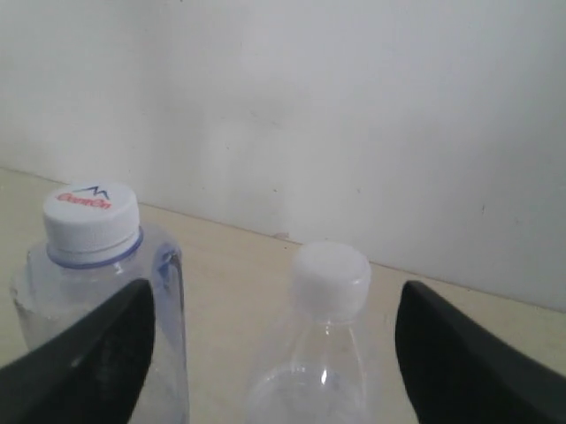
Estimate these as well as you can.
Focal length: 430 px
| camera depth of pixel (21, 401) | 0.06m |
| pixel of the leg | not found |
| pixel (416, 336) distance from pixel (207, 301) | 0.35m |
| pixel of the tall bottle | (91, 226) |
